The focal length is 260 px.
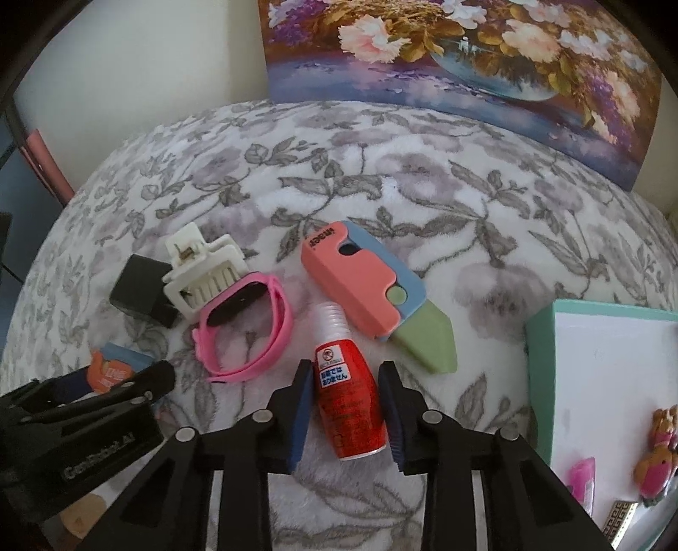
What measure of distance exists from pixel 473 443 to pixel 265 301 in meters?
0.13

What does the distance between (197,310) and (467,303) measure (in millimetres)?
160

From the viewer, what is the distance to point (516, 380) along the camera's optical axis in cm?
11.8

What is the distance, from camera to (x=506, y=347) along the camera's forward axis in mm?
127

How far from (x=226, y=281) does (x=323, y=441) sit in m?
0.10

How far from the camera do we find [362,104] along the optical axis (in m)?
0.27

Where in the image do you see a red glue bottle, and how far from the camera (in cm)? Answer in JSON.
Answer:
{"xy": [348, 401], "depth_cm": 10.3}

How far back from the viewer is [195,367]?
0.448ft

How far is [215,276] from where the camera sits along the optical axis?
0.444ft

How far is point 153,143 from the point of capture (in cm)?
31.9

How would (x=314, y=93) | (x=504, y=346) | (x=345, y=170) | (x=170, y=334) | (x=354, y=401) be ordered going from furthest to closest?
1. (x=314, y=93)
2. (x=345, y=170)
3. (x=170, y=334)
4. (x=504, y=346)
5. (x=354, y=401)

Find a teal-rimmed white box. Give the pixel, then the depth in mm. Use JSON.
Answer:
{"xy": [543, 339], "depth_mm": 106}

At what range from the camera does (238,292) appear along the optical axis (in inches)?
5.37

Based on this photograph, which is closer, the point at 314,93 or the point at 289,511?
the point at 289,511

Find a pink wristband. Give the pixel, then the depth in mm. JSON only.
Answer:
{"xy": [246, 331], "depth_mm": 144}

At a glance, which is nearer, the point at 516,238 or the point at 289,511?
the point at 289,511

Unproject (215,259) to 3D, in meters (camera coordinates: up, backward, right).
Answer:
(0.022, -0.130, -0.070)

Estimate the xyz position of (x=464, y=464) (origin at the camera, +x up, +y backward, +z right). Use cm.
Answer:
(-4.4, -5.4, 3.3)

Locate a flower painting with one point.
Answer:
(466, 55)

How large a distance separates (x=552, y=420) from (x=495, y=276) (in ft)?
0.32

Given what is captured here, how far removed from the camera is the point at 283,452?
6.6cm
